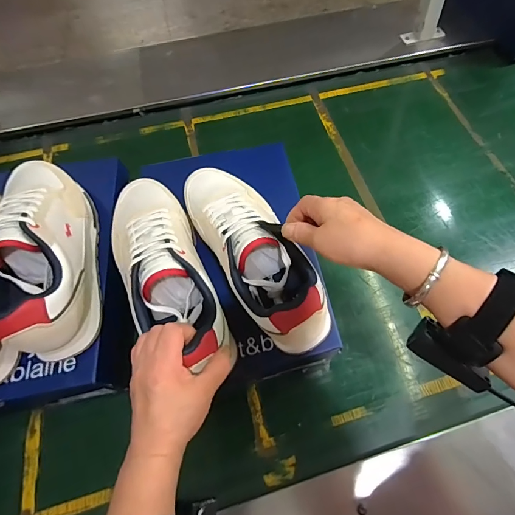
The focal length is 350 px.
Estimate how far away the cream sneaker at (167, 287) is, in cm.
42.3
